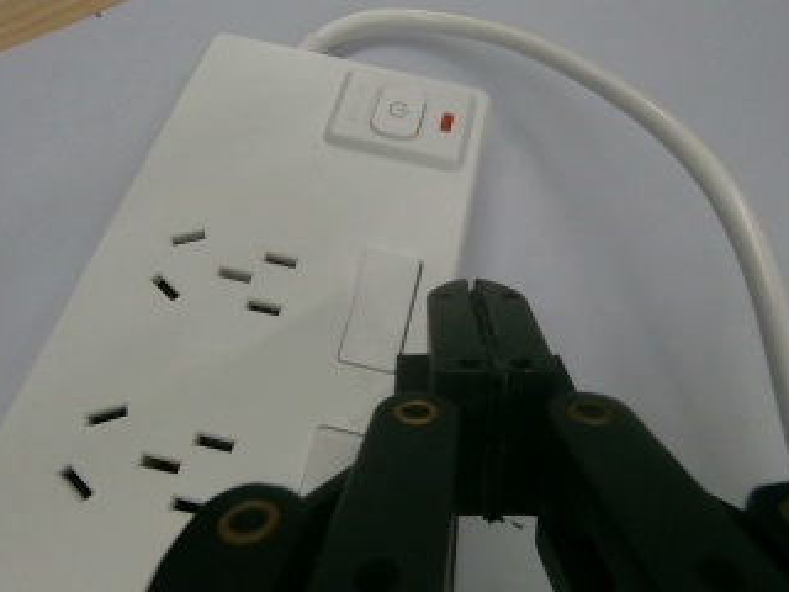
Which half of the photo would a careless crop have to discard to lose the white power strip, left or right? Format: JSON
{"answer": "left"}
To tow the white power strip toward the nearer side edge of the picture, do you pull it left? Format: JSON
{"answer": "yes"}
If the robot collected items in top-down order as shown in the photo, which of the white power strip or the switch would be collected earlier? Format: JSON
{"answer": "the switch"}
